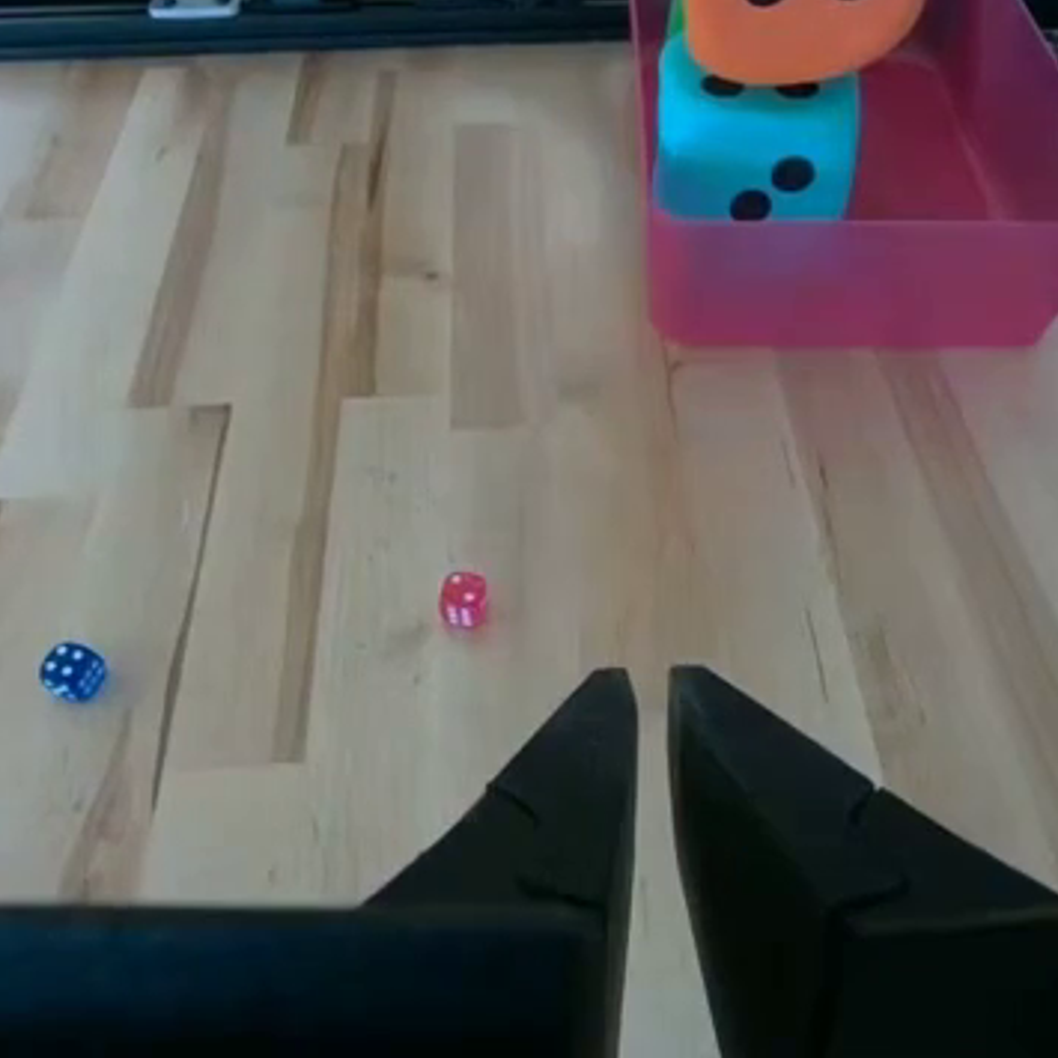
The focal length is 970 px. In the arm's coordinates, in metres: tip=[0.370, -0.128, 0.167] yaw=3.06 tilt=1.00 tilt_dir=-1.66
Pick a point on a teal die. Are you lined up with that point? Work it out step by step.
Teal die: pixel (761, 144)
Going straight down, the gripper lands at: (597, 1020)
Error right in the picture ~ 0.066 m
Error up in the picture ~ 0.296 m
Picture right, in the arm's axes = (cos(yaw), sin(yaw)) = (cos(3.06), sin(3.06)) = (-0.997, 0.082)
Picture up, in the arm's axes = (-sin(yaw), cos(yaw)) = (-0.082, -0.997)
Move = error right * picture right + error up * picture up = 0.066 * (-0.997, 0.082) + 0.296 * (-0.082, -0.997) = (-0.090, -0.290) m
Goal = tip + move = (0.370, -0.128) + (-0.090, -0.290) = (0.280, -0.418) m
Distance to move = sqrt((-0.090)**2 + (-0.290)**2) = 0.304 m
Lined up (within 0.02 m)? 0.304 >= 0.02, so no
